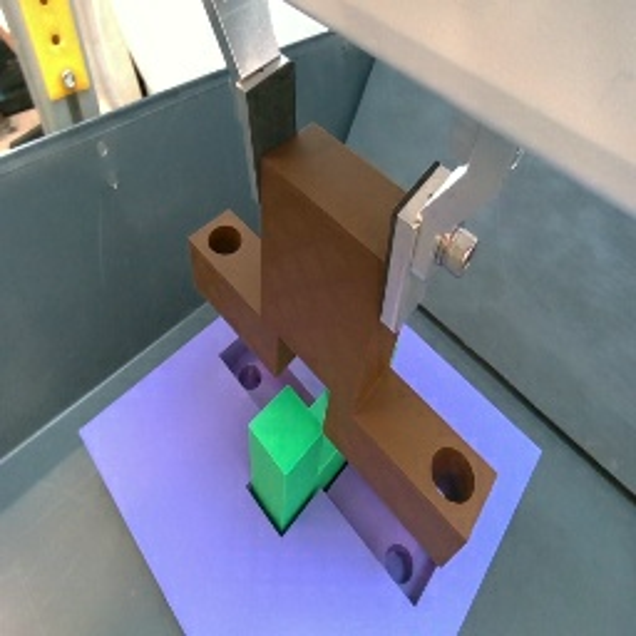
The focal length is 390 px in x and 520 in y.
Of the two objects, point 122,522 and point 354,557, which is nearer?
point 354,557

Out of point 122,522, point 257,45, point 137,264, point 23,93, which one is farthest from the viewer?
point 23,93

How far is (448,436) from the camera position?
0.175 m

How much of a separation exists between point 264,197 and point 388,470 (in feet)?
0.339

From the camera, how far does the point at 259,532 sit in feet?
0.767

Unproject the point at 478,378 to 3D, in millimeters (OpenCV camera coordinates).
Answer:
(163, 45, 377)

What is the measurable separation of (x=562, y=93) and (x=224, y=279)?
17.1cm

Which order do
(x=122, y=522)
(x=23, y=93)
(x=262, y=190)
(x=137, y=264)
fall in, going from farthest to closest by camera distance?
(x=23, y=93), (x=137, y=264), (x=122, y=522), (x=262, y=190)

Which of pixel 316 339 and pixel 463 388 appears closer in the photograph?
pixel 316 339

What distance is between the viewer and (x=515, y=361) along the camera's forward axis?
0.366 m

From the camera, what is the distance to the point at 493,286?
14.89 inches

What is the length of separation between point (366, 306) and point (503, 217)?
300mm

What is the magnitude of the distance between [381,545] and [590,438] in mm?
216

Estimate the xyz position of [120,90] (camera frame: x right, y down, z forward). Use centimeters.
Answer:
(-17.1, -15.3, 34.5)

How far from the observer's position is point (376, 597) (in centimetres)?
22.1

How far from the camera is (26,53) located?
0.924ft

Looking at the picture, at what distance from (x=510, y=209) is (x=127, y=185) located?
1.133 feet

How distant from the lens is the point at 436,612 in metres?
0.220

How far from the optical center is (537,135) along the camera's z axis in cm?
6.6

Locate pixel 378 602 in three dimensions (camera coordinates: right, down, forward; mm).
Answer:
(39, 122, 220)

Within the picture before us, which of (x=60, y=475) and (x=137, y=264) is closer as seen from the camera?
(x=60, y=475)

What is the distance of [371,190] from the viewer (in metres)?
0.141

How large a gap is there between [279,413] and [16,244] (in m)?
0.207
